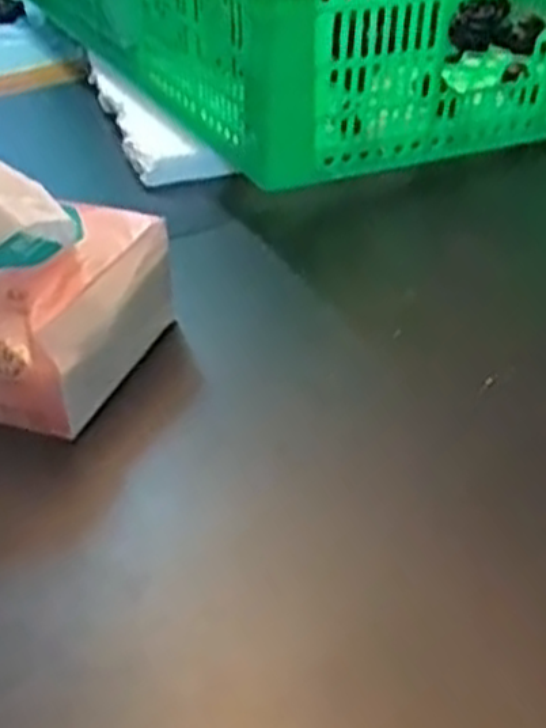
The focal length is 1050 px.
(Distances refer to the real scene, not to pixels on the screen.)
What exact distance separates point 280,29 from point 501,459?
243mm

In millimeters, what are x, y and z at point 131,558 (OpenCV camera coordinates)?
(-48, 67, 356)

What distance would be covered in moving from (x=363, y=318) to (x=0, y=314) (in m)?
0.162

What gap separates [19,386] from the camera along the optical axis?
1.279 feet

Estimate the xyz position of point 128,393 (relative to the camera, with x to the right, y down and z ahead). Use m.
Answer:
(-0.060, 0.012, 0.432)

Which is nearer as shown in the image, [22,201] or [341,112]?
[22,201]

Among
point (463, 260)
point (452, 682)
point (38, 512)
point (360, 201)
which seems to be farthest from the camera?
point (360, 201)

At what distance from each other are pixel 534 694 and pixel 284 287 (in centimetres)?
24.3

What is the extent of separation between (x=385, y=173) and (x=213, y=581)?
0.993ft

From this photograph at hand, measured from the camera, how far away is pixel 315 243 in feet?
1.761

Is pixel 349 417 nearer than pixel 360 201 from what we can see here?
Yes

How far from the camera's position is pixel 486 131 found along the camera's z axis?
595 mm

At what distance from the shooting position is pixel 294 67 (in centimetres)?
51.8

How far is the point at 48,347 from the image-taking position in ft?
1.284

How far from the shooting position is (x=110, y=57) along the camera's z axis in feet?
2.390

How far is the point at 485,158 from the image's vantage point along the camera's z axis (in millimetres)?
594

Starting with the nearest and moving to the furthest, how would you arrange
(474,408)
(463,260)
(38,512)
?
1. (38,512)
2. (474,408)
3. (463,260)

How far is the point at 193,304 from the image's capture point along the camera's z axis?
48.3cm

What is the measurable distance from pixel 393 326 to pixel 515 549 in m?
0.142

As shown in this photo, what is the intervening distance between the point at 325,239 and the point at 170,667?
280 mm

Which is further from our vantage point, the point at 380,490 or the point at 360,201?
the point at 360,201

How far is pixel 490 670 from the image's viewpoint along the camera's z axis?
308 millimetres

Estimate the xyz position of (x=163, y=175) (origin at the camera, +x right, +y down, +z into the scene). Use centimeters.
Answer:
(-6.1, -10.4, 58.5)
